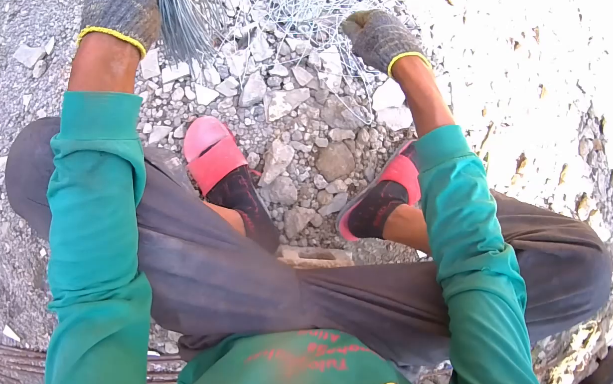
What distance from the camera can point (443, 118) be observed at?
333 mm

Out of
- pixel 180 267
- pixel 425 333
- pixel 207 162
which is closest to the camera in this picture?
pixel 180 267

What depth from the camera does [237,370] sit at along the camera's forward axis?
0.261 m

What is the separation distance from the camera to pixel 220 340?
35.4cm

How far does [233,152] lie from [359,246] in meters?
0.363

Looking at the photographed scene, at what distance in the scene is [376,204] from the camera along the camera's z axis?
23.68 inches

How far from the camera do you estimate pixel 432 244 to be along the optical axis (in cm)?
35.4

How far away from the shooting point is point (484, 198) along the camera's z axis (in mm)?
309

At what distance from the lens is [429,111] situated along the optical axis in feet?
1.091

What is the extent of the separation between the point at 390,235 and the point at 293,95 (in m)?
0.344

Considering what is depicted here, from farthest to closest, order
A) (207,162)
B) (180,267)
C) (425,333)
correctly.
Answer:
(207,162) → (425,333) → (180,267)

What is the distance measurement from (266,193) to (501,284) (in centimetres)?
49.6

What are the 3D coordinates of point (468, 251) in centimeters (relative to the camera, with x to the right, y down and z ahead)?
(18.4, 5.9, 30.6)

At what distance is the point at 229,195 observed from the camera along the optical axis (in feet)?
1.925

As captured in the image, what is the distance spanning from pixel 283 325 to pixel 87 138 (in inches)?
11.46

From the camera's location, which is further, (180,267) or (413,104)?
(413,104)

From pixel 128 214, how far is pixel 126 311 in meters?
0.090

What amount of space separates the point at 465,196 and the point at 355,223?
0.342m

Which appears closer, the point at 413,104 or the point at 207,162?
the point at 413,104

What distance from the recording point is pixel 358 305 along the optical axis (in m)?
0.352

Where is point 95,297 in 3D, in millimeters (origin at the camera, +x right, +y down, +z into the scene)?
(-184, 88, 211)

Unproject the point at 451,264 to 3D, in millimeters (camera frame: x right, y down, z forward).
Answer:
(172, 77, 324)
